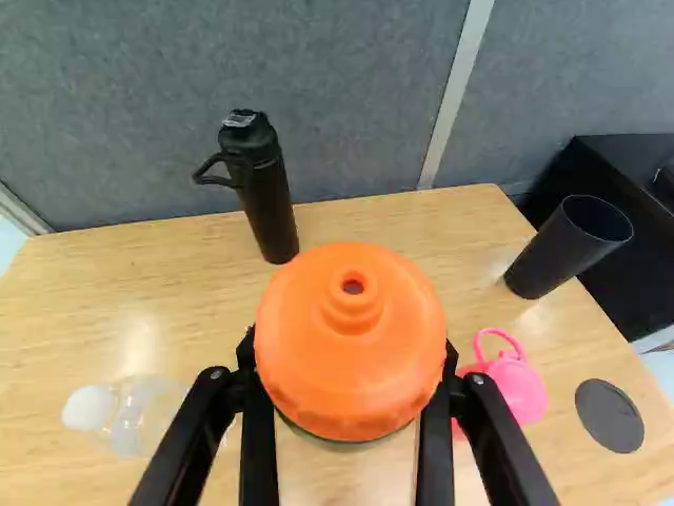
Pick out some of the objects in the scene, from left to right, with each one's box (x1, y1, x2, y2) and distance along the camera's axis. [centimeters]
clear plastic bottle: [61, 375, 187, 458], 18.4 cm
black water bottle: [193, 110, 299, 264], 29.1 cm
pink plastic lid: [473, 328, 548, 426], 19.3 cm
black cup: [503, 195, 633, 299], 37.7 cm
black round disc: [575, 378, 645, 453], 33.6 cm

